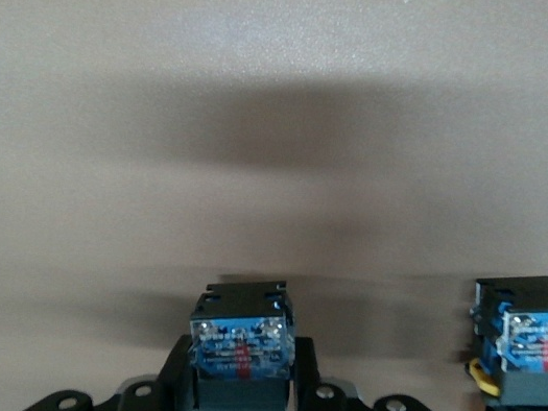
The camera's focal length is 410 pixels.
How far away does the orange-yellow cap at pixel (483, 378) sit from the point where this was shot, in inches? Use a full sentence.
Along the camera's viewing axis, the orange-yellow cap at pixel (483, 378) is 6.1 inches out.
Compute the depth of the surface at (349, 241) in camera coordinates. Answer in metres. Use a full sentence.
The estimated depth of the surface at (349, 241) from the camera is 0.164 metres.
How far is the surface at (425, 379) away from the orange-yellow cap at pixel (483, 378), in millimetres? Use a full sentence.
The vector from the surface at (425, 379) to the orange-yellow cap at pixel (483, 378) has a length of 30 millimetres.
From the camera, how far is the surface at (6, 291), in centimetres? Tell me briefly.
The surface at (6, 291) is at a depth of 18.5 centimetres.
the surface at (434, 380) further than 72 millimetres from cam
Yep.
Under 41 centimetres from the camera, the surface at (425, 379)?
Yep.
